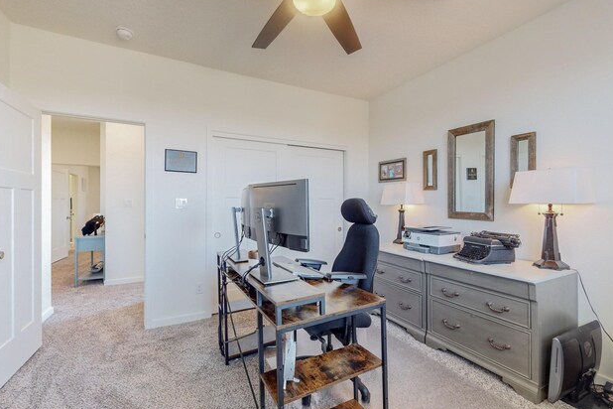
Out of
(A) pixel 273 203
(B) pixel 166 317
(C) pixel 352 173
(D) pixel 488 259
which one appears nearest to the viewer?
(A) pixel 273 203

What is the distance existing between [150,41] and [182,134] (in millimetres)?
861

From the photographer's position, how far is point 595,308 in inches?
77.5

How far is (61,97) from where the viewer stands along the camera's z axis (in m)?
2.49

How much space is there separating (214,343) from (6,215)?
1803 mm

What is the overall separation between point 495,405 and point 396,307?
111 cm

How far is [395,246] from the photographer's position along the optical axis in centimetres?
306

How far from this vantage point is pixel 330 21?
1815mm

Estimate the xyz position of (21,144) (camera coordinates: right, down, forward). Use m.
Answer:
(-2.16, -0.45, 2.12)

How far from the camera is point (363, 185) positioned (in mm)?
4066

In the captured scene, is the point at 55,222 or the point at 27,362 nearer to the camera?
the point at 27,362

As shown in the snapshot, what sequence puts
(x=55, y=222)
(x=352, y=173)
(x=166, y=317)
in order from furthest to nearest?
(x=55, y=222) → (x=352, y=173) → (x=166, y=317)

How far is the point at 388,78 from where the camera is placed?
337 cm

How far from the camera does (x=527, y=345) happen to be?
1.82m

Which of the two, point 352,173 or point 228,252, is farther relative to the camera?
point 352,173

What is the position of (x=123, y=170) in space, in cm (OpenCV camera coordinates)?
(-285, -53, 438)

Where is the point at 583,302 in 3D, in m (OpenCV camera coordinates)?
(1.99, 0.70, 2.02)

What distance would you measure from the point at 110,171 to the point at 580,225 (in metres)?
5.51

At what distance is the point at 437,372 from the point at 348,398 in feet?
2.46

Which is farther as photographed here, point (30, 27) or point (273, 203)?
point (30, 27)

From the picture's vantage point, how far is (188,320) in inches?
117

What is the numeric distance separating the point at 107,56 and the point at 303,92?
2.08m

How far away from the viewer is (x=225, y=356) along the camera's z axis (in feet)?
7.16
